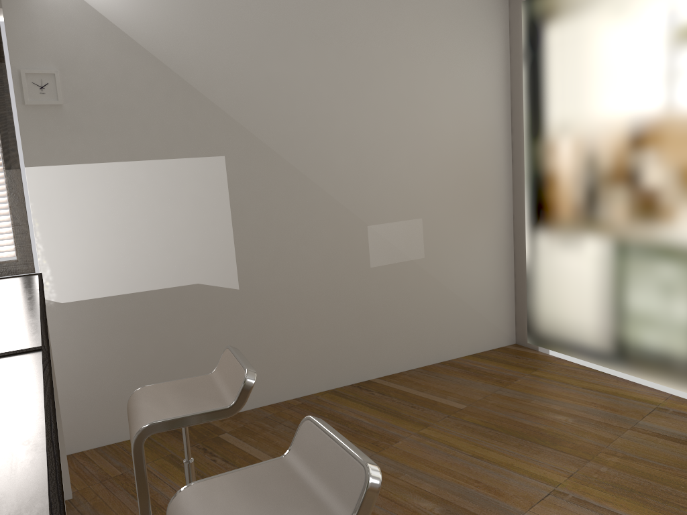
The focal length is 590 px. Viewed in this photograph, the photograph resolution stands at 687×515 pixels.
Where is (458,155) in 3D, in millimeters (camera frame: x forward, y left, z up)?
(4474, -865, 769)

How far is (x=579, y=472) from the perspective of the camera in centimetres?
289

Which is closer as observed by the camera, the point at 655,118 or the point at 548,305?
the point at 655,118

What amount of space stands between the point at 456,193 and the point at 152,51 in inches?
92.2

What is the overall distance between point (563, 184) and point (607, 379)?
54.5 inches

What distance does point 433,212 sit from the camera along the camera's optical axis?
174 inches

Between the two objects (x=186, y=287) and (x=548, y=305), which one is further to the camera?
(x=548, y=305)

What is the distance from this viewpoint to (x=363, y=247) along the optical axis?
4181mm

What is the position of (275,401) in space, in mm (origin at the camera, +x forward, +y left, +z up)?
(3993, 457, -966)

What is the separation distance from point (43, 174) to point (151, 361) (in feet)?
4.04

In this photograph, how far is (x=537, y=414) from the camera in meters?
3.56

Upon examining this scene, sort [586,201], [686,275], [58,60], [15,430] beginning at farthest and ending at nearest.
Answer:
[586,201], [686,275], [58,60], [15,430]

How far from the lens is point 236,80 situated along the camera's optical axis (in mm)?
3646

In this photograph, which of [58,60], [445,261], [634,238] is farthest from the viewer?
[445,261]

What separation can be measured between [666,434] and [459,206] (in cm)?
207

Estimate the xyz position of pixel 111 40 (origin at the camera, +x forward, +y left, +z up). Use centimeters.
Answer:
(330, 129, 120)

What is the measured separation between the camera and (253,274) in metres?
3.83

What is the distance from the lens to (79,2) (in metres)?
3.21

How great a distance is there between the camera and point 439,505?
2.68 meters

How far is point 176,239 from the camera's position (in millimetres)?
3578

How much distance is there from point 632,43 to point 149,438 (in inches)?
150

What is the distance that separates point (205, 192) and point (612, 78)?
105 inches
